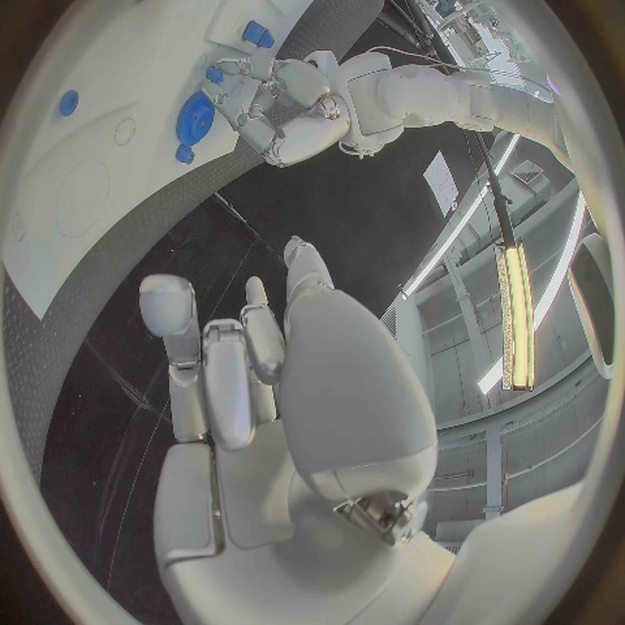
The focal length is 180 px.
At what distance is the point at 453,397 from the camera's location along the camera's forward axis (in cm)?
173.0

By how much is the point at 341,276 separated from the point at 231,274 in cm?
62.6

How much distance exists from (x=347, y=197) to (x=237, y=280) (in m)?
0.679

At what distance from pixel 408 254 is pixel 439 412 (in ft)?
6.328

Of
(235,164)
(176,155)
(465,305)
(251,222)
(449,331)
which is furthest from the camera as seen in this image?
(449,331)

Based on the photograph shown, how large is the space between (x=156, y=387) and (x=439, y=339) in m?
3.289

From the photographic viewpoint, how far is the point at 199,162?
0.224 metres

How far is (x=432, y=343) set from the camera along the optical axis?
2457 millimetres

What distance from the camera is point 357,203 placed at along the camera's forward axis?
0.893m

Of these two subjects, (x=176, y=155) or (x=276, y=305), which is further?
(x=276, y=305)

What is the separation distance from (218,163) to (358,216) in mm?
816

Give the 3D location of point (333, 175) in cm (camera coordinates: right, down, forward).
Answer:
(14.0, -58.3, 82.9)

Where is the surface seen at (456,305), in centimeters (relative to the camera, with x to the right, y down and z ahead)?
(237.4, -8.3, 222.8)

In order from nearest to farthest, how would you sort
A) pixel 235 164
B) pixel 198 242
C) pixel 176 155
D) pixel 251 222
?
pixel 176 155 → pixel 235 164 → pixel 198 242 → pixel 251 222

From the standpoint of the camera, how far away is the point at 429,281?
109.04 inches

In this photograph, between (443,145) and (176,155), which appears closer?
(176,155)

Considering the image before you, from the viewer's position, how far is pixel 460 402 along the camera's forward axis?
161.1 cm

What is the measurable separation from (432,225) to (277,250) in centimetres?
100.9

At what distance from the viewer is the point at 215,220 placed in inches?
30.67

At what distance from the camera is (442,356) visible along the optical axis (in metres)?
2.209

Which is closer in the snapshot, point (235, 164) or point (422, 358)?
point (235, 164)

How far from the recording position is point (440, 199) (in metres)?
0.873

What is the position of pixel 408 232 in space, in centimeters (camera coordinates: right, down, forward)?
(62.8, -39.7, 95.7)
